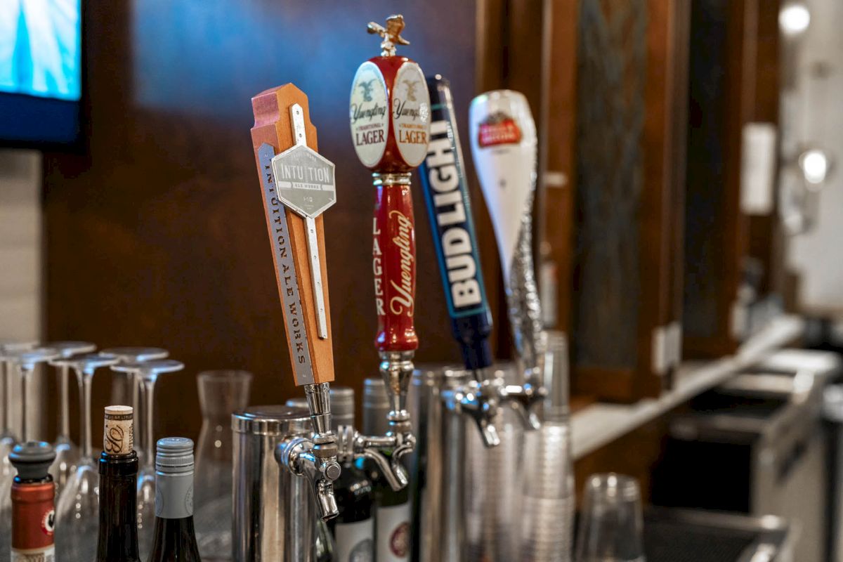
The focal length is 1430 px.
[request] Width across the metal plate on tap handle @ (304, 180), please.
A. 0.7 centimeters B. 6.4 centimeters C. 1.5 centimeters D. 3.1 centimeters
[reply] B
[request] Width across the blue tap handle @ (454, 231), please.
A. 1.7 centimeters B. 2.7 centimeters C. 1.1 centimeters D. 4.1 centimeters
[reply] D
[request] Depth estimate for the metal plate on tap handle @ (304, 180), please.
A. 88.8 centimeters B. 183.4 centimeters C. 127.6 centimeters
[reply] C
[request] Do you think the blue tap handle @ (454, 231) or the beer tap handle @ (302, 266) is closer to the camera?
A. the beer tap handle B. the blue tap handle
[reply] A
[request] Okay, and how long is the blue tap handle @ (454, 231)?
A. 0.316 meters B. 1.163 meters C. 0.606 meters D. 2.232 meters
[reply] A
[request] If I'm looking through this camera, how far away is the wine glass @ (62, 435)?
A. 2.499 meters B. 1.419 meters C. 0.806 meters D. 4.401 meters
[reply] B
